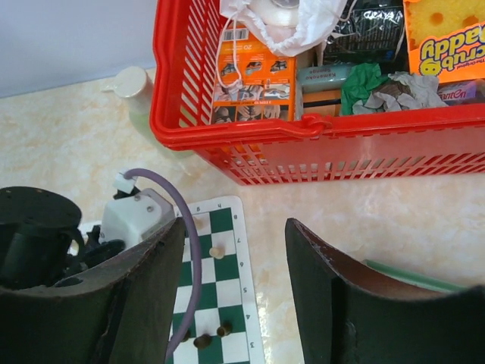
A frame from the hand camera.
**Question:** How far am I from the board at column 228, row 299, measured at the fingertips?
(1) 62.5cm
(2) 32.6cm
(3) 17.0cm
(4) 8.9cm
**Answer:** 2

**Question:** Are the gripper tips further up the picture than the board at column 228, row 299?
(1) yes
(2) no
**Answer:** 1

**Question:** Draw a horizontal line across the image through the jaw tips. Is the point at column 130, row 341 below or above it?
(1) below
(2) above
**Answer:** 1

